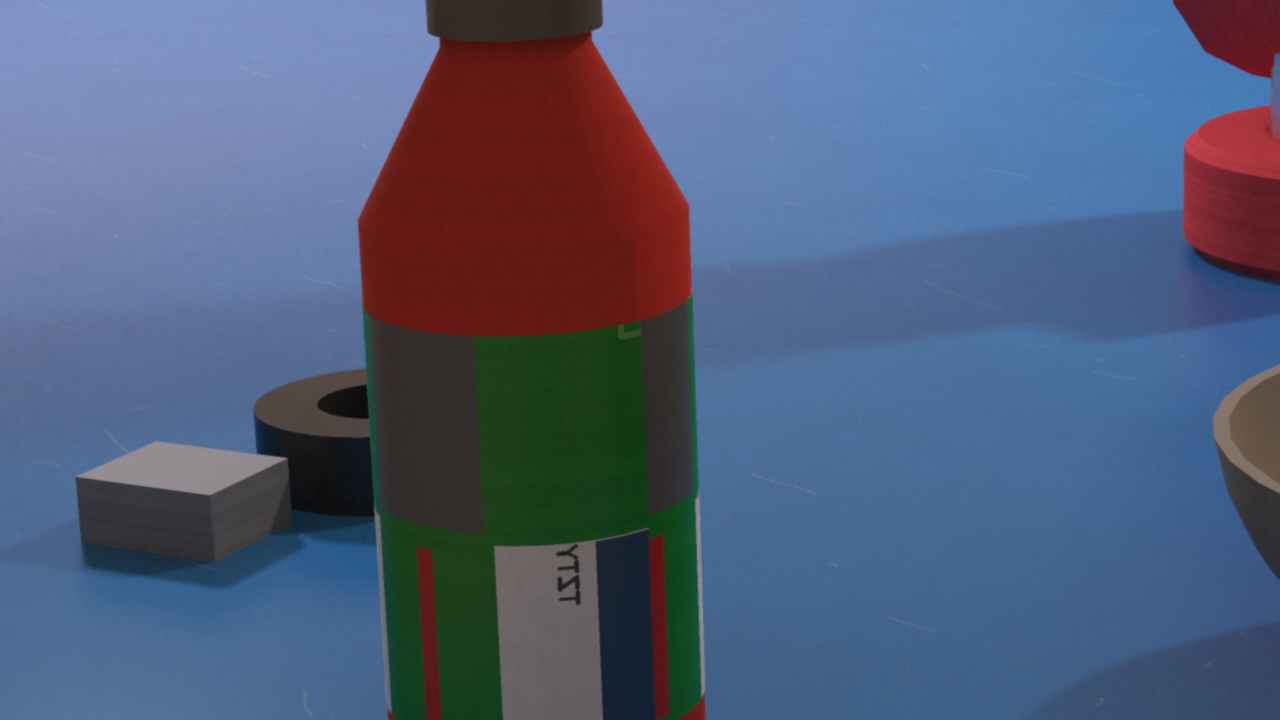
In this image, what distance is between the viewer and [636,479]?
1.713ft

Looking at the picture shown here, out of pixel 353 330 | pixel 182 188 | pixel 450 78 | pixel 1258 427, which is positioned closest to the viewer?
pixel 450 78

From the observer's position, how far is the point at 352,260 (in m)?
0.96

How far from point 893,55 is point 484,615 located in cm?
81.1

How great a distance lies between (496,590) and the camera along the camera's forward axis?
521 millimetres

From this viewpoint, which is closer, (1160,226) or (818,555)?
(818,555)

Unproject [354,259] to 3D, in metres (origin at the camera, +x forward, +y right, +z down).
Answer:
(0.966, -0.090, -0.032)

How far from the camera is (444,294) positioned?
51.0 centimetres

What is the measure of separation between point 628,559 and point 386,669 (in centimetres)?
5.3

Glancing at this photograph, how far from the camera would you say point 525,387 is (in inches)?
20.13

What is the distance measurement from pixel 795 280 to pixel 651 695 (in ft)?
1.30

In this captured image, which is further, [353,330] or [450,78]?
[353,330]

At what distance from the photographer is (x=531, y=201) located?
0.51 meters

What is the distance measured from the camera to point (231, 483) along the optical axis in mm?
684

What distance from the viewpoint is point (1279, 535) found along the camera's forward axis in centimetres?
54.2

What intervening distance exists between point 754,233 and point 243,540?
1.076 ft

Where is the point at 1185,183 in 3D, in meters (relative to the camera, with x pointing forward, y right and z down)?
(0.933, 0.165, -0.053)
